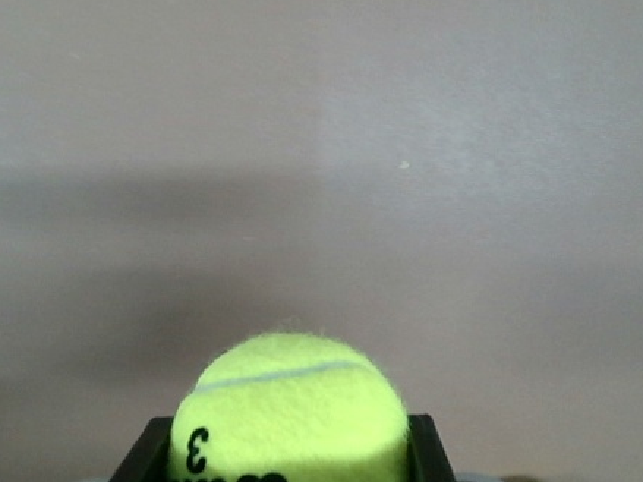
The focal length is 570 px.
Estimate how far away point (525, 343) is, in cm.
36.4
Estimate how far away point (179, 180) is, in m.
0.350
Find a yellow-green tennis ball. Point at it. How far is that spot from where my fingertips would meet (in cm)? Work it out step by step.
Where the fingertips would meet: pixel (290, 438), depth ~ 16.4 cm
Yellow-green tennis ball: pixel (287, 446), depth ~ 12.0 cm
Forward = object depth - fingertip depth = 12.0 - 16.4 = -4.4 cm
Right of the fingertips ~ 0.2 cm
Down from the fingertips ~ -1.4 cm
Distance = sqrt(forward**2 + right**2 + down**2) = sqrt((-4.4)**2 + 0.2**2 + (-1.4)**2) = 4.6 cm
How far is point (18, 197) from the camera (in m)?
0.349
